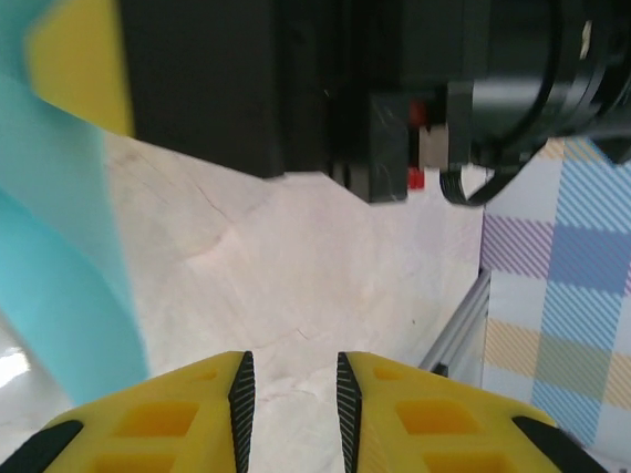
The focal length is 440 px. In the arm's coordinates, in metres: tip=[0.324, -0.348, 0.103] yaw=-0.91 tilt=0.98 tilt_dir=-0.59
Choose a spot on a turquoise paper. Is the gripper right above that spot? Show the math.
Turquoise paper: pixel (44, 263)
Where the gripper would land: (85, 290)
Error right in the image ≈ -0.012 m
Error up in the image ≈ 0.013 m
Image right, in the arm's axes = (cos(yaw), sin(yaw)) = (cos(-0.91), sin(-0.91)) = (0.614, -0.790)
Image up, in the arm's axes = (-sin(yaw), cos(yaw)) = (0.790, 0.614)
Move = error right · image right + error up · image up = -0.012 · (0.614, -0.790) + 0.013 · (0.790, 0.614) = (0.003, 0.017) m
Target = tip + move = (0.324, -0.348) + (0.003, 0.017) = (0.327, -0.331) m
Length of the move = √(0.003² + 0.017²) = 0.017 m
Lined up (within 0.02 m)? 0.017 < 0.02, so yes
